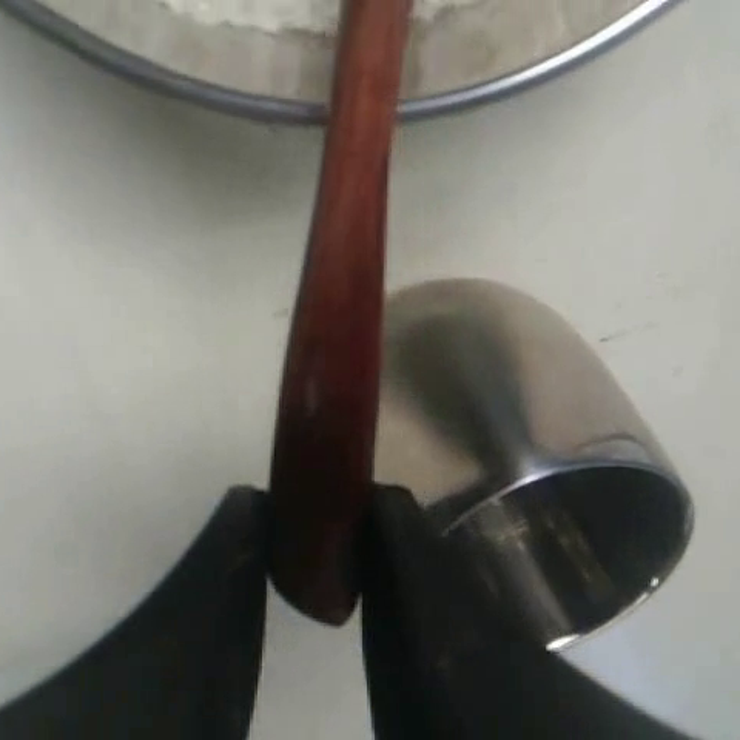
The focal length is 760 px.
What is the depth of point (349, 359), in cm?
10.1
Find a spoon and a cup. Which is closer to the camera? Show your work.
Spoon: pixel (341, 278), depth ≈ 10.0 cm
Cup: pixel (511, 387), depth ≈ 16.0 cm
Comparison: 10.0 < 16.0
Closer: spoon
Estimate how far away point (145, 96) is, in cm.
16.0
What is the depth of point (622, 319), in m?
0.23
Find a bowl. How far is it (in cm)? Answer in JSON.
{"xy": [204, 80], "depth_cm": 9.9}
